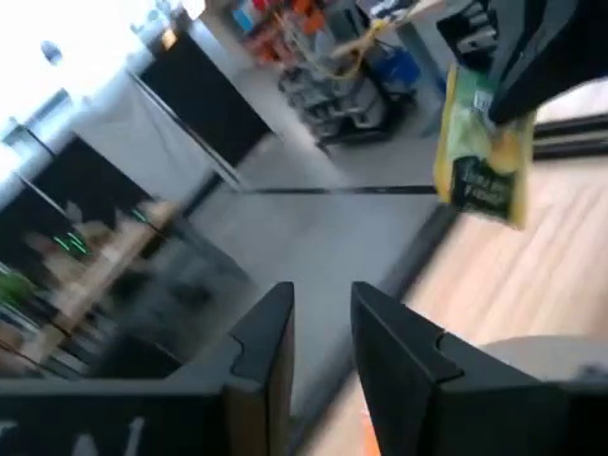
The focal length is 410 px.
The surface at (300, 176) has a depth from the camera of 378 centimeters.
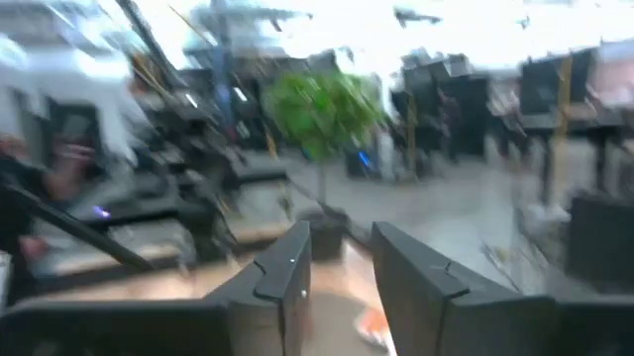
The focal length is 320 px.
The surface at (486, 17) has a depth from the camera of 439 centimeters.
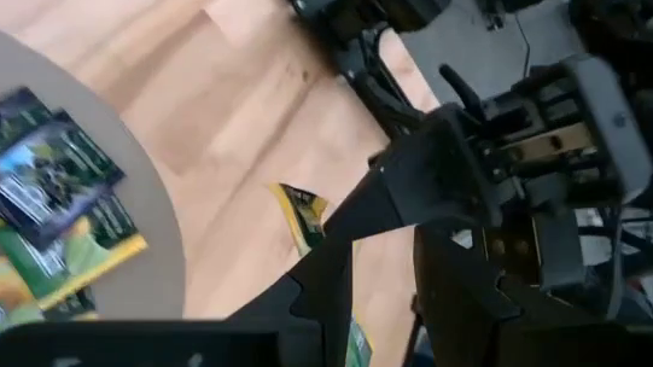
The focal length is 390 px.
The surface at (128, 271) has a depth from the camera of 31 centimeters.
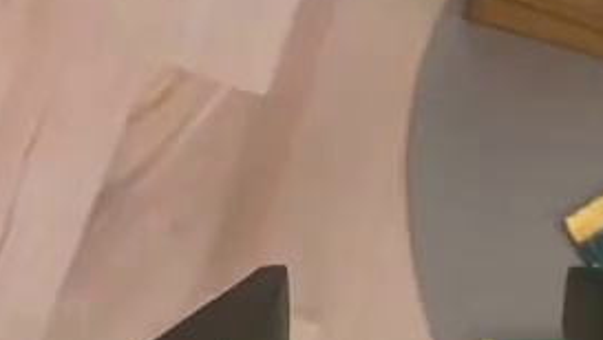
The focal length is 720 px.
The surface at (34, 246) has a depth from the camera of 27 centimeters.
